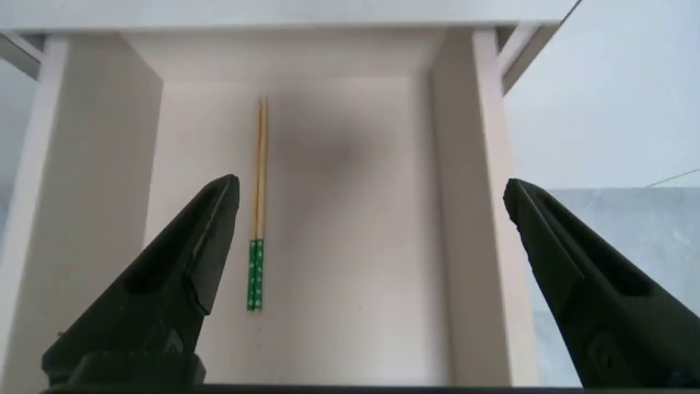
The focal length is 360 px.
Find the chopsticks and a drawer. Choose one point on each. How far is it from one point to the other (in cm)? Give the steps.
Chopsticks: at (259, 208), depth ≈ 39.5 cm
Drawer: at (470, 219), depth ≈ 30.2 cm
Difference in the image plane ≈ 20.1 cm
Depth difference = 39.5 − 30.2 = 9.3 cm
Distance = √(difference in the image plane² + depth difference²) = √(20.1² + 9.3²) = 22.1 cm
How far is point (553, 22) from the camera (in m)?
0.230
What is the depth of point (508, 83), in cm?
30.4
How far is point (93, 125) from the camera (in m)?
0.300
